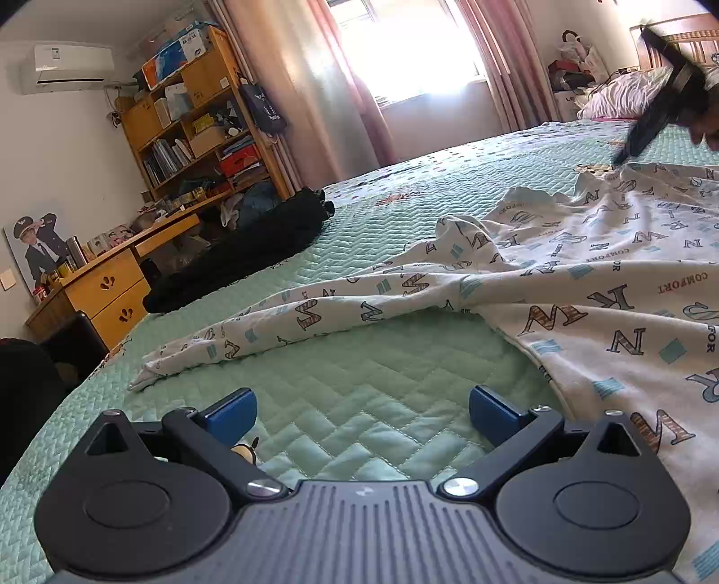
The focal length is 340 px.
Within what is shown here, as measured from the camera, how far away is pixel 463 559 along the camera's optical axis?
0.132 ft

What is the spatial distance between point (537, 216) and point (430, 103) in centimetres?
224.9

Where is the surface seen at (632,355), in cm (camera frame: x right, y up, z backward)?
(11.9, -2.0, -11.3)

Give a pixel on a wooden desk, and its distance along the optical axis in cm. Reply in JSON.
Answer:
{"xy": [104, 288], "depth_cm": 103.1}

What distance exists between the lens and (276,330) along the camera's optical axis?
0.871 feet

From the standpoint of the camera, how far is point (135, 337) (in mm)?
484

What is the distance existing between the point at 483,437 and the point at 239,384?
0.186 meters

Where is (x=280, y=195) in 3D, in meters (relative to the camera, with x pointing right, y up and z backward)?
(-0.555, 0.746, -2.074)

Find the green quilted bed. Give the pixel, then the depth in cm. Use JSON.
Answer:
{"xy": [369, 404], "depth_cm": 17.3}

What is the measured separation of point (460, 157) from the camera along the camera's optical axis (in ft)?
3.373

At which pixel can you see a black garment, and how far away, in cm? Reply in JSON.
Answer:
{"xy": [243, 261], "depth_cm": 53.2}

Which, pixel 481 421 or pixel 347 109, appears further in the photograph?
pixel 347 109

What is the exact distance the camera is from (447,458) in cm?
12.5

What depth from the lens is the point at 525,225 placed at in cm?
28.8

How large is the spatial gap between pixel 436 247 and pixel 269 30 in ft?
8.280

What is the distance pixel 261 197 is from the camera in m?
2.075

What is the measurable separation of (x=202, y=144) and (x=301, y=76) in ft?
2.723

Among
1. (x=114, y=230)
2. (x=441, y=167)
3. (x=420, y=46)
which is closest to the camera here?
(x=441, y=167)

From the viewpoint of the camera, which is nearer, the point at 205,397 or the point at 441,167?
the point at 205,397

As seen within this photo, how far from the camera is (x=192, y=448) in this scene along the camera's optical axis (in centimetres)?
7.1
